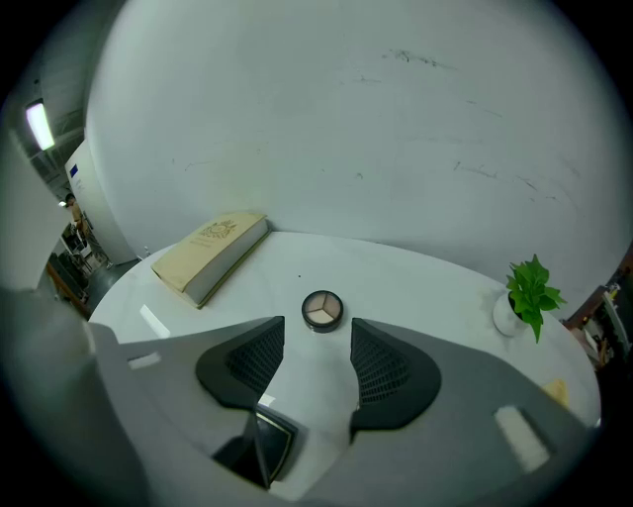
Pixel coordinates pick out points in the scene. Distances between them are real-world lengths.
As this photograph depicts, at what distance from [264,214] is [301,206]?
0.093 metres

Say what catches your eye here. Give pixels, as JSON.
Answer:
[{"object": "black square compact", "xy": [274, 441]}]

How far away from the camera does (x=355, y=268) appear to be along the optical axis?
0.240 meters

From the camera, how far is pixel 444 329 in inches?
5.62

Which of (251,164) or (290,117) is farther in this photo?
(251,164)

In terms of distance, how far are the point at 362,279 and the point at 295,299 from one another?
0.104 m

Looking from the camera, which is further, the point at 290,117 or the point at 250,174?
the point at 250,174

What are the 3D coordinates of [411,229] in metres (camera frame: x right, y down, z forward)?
(0.177, -0.037, 0.252)

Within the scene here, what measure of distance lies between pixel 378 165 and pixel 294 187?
153 mm

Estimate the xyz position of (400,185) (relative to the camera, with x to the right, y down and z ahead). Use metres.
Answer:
(0.135, -0.103, 0.215)

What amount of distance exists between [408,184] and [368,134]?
101 mm

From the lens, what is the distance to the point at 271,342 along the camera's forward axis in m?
0.081

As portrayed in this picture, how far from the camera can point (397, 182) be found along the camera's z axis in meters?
0.214

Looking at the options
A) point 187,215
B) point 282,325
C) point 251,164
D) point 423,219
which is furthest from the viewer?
point 187,215

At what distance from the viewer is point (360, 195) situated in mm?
246

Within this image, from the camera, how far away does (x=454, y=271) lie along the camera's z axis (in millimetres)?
211

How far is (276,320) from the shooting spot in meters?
0.093

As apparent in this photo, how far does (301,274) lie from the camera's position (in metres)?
0.238
